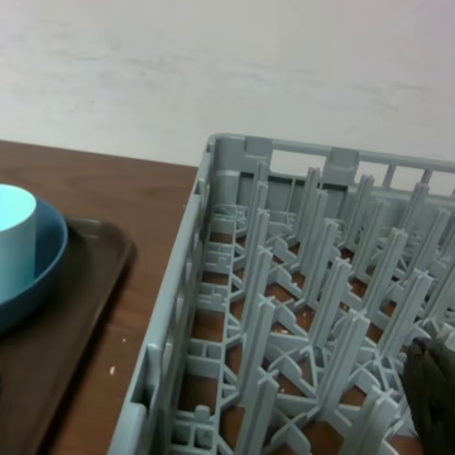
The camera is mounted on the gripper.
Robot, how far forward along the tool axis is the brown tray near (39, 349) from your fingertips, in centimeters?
around 16cm
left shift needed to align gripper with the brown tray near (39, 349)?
yes
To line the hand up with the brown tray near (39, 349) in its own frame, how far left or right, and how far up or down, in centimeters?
11cm to the left, then 14cm down
